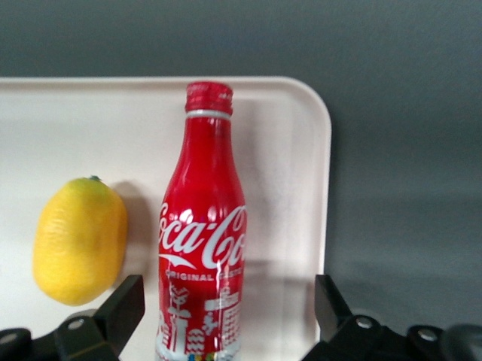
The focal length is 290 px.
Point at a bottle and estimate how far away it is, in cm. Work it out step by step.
Position in the image: (203, 216)
Opposite edges: (159, 220), (245, 223)
Size in pixels = √((245 − 159)² + (223 − 220)²) = 86 px
Actual size ≈ 4.6 cm
Distance = focal length × actual size / size in pixels = 290 × 4.6 / 86 = 15.5 cm
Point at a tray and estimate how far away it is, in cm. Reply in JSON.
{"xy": [114, 129], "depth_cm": 21.5}
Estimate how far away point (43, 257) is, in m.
0.160
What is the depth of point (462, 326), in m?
0.186
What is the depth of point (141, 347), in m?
0.210
